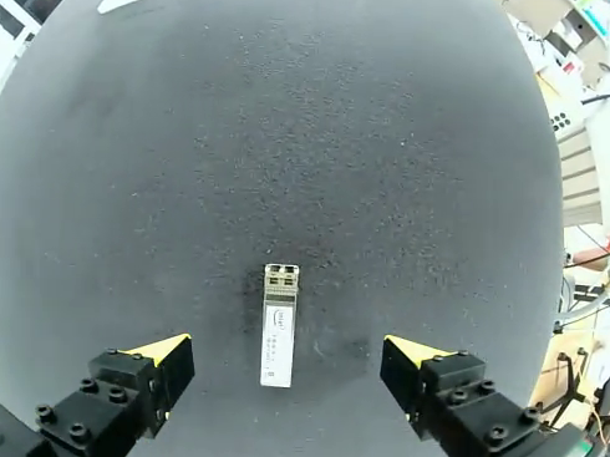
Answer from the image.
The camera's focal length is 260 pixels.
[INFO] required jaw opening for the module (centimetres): 1.4
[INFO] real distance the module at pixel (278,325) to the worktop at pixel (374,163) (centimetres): 8.6
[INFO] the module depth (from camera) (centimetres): 10.6
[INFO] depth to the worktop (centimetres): 11.7
